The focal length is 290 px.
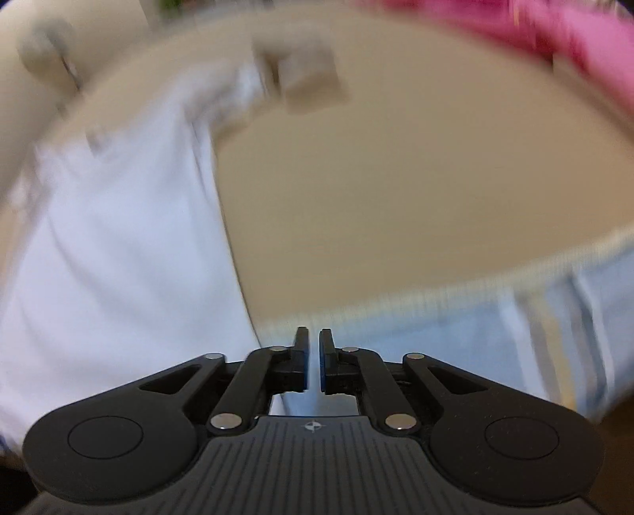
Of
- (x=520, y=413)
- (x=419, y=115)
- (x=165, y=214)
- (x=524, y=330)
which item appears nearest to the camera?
(x=520, y=413)

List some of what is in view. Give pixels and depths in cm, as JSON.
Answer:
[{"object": "white shirt", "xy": [119, 258], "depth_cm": 29.0}, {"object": "tan mattress", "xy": [396, 190], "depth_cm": 29.3}, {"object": "striped pale-blue sheet", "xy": [495, 341], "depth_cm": 19.8}]

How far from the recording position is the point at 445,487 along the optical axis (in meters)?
0.037

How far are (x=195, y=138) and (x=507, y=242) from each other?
41.0 centimetres

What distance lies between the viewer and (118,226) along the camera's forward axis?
1.041 ft

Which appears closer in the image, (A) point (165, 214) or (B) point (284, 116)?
(A) point (165, 214)

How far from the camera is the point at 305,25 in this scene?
72.1 cm

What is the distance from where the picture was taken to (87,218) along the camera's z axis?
34.0cm

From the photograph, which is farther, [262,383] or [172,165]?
[172,165]

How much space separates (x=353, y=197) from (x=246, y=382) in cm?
24.8

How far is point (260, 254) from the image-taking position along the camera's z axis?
0.273 m

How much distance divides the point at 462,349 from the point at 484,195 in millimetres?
174

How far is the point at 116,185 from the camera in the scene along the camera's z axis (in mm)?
359

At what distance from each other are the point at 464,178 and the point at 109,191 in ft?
1.565

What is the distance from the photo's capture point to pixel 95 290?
0.896ft

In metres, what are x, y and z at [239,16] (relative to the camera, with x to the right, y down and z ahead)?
(-0.355, -1.199, 1.020)

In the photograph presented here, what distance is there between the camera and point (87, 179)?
0.384 m

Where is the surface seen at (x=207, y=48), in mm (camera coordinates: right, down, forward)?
(-346, -704, 728)
